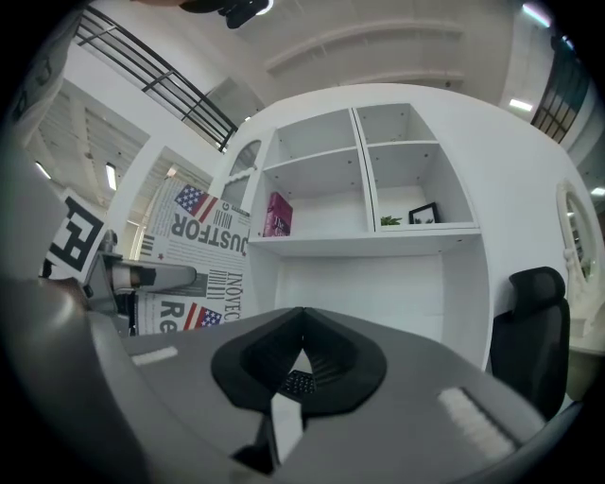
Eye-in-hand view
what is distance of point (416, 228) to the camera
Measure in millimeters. 287
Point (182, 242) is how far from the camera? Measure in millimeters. 163
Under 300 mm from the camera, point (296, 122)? no
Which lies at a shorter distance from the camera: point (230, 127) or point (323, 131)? point (323, 131)
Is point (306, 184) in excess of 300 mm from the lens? yes
